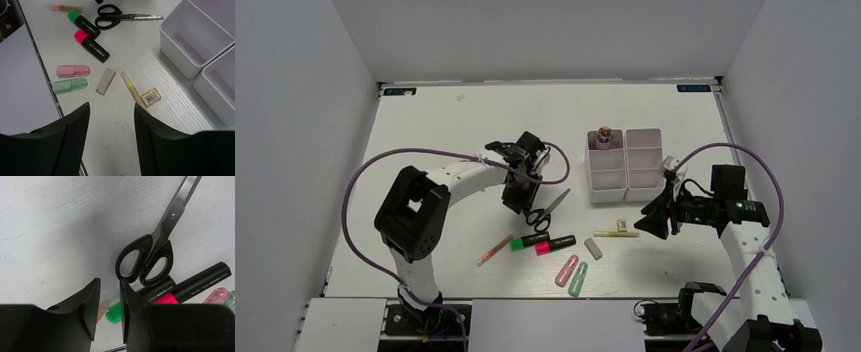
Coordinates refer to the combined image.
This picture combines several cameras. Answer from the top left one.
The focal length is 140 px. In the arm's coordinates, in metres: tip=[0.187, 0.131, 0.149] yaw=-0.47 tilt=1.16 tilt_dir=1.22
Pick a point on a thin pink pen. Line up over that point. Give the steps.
Thin pink pen: pixel (66, 8)
Going straight down, the gripper lands at: (133, 116)
Offset right in the picture ≈ -0.174 m
Offset up in the picture ≈ 0.287 m
Picture right, in the arm's axes = (cos(yaw), sin(yaw)) = (cos(-0.47), sin(-0.47)) = (0.892, -0.453)
Picture up, in the arm's axes = (-sin(yaw), cos(yaw)) = (0.453, 0.892)
Move = offset right * picture right + offset up * picture up = -0.174 * (0.892, -0.453) + 0.287 * (0.453, 0.892) = (-0.025, 0.335) m
New position = tip + move = (0.187, 0.131) + (-0.025, 0.335) = (0.162, 0.466) m
Distance to move = sqrt((-0.025)^2 + 0.335^2) = 0.336 m
Lined up before the move (within 0.02 m)? 0.336 >= 0.02, so no
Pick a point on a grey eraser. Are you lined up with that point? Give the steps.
Grey eraser: pixel (106, 81)
Going straight down, the gripper lands at: (133, 116)
Offset right in the picture ≈ -0.053 m
Offset up in the picture ≈ 0.071 m
Picture right, in the arm's axes = (cos(yaw), sin(yaw)) = (cos(-0.47), sin(-0.47)) = (0.892, -0.453)
Picture up, in the arm's axes = (-sin(yaw), cos(yaw)) = (0.453, 0.892)
Move = offset right * picture right + offset up * picture up = -0.053 * (0.892, -0.453) + 0.071 * (0.453, 0.892) = (-0.015, 0.087) m
New position = tip + move = (0.187, 0.131) + (-0.015, 0.087) = (0.172, 0.218) m
Distance to move = sqrt((-0.015)^2 + 0.087^2) = 0.088 m
Lined up (within 0.02 m)? 0.088 >= 0.02, so no
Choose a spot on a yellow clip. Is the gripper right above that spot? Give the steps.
Yellow clip: pixel (131, 88)
Going straight down, the gripper lands at: (133, 116)
Offset right in the picture ≈ 0.000 m
Offset up in the picture ≈ 0.054 m
Picture right, in the arm's axes = (cos(yaw), sin(yaw)) = (cos(-0.47), sin(-0.47)) = (0.892, -0.453)
Picture up, in the arm's axes = (-sin(yaw), cos(yaw)) = (0.453, 0.892)
Move = offset right * picture right + offset up * picture up = 0.000 * (0.892, -0.453) + 0.054 * (0.453, 0.892) = (0.024, 0.048) m
New position = tip + move = (0.187, 0.131) + (0.024, 0.048) = (0.211, 0.179) m
Distance to move = sqrt(0.024^2 + 0.048^2) = 0.054 m
Lined up (within 0.02 m)? 0.054 >= 0.02, so no
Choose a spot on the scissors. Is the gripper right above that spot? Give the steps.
Scissors: pixel (125, 16)
Going straight down, the gripper lands at: (133, 116)
Offset right in the picture ≈ -0.012 m
Offset up in the picture ≈ 0.226 m
Picture right, in the arm's axes = (cos(yaw), sin(yaw)) = (cos(-0.47), sin(-0.47)) = (0.892, -0.453)
Picture up, in the arm's axes = (-sin(yaw), cos(yaw)) = (0.453, 0.892)
Move = offset right * picture right + offset up * picture up = -0.012 * (0.892, -0.453) + 0.226 * (0.453, 0.892) = (0.092, 0.207) m
New position = tip + move = (0.187, 0.131) + (0.092, 0.207) = (0.279, 0.338) m
Distance to move = sqrt(0.092^2 + 0.207^2) = 0.227 m
Lined up (within 0.02 m)? 0.227 >= 0.02, so no
